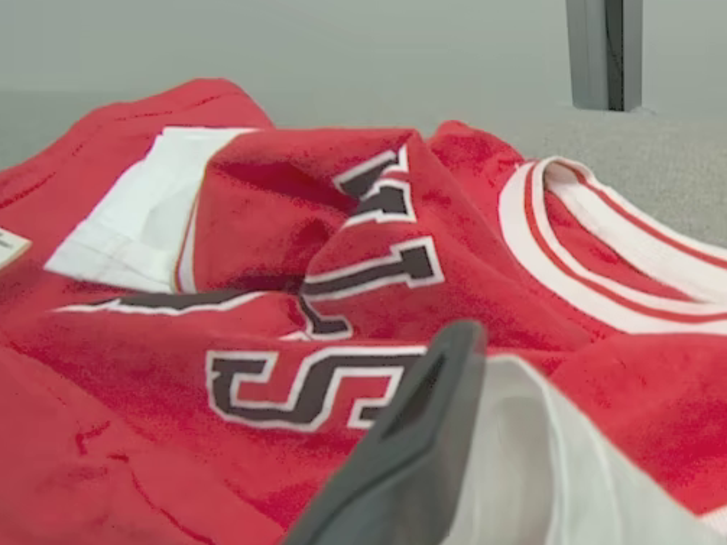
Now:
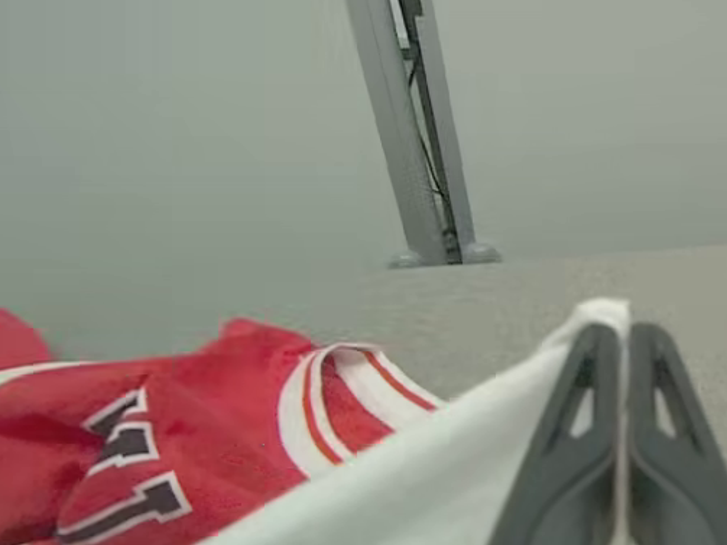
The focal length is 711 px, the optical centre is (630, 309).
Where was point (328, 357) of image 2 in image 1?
[544, 171]
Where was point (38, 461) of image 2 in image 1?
[281, 212]
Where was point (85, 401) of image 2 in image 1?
[338, 156]
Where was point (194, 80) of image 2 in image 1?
out of view
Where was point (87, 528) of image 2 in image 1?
[336, 280]
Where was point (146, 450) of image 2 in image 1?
[404, 211]
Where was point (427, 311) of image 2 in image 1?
[629, 147]
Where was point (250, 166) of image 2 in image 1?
out of view
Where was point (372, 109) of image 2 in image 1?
out of view
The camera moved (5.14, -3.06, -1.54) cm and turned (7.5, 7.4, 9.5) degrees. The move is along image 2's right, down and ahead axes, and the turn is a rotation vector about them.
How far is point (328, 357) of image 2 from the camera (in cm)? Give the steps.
In image 1: (544, 171)
Lens distortion: small
With the camera's turn undone = (544, 171) rotated by (-7.5, -7.4, -9.5) degrees = (437, 287)
Parallax in x = 437 − 328 = 109 px
Pixels from centre = 437 − 630 = -193 px
Depth = (focal length × move right − pixels from centre × move ahead) ÷ parallax = (711 × 5.14 − (-193) × (-1.54)) ÷ 109 = (3654.54 − 297.22) ÷ 109 = 3357.32 ÷ 109 = 30.8 cm
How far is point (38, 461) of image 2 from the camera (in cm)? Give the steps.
In image 1: (281, 212)
Lens distortion: too large to triangulate
Depth by eye ≈ 22.4 cm
